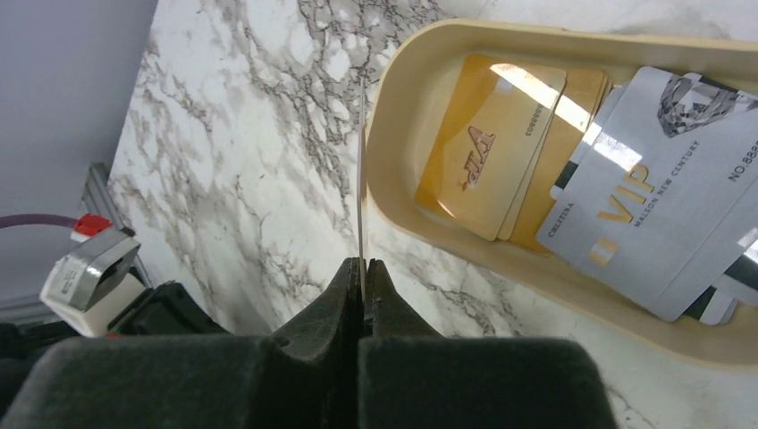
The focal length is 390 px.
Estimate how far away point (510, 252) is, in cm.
19.4
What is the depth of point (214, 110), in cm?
37.2
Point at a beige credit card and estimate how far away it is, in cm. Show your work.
Pixel: (506, 93)
Edge pixels: (452, 218), (519, 63)
Apparent size = sqrt((519 - 452)^2 + (218 - 63)^2) = 169 px
Actual size ≈ 8.4 cm
Distance = focal length * actual size / apparent size = 390 * 8.4 / 169 = 19.4 cm
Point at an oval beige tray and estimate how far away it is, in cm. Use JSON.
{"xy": [419, 76], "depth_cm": 20.3}
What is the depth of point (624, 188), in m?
0.161
